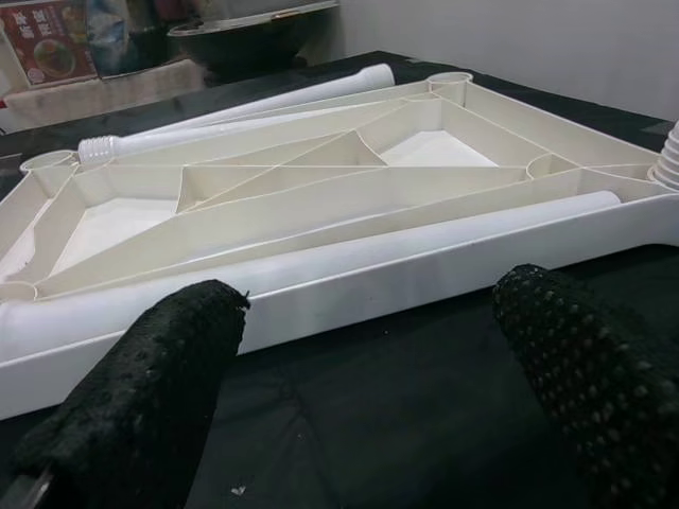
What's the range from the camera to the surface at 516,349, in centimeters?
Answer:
9.3 centimeters
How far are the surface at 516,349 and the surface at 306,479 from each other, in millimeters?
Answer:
98 millimeters
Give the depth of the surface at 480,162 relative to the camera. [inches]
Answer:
13.9 inches
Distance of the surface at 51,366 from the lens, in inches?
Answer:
7.0 inches
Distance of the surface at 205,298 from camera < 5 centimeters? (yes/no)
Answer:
No
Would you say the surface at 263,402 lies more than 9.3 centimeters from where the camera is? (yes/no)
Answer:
Yes
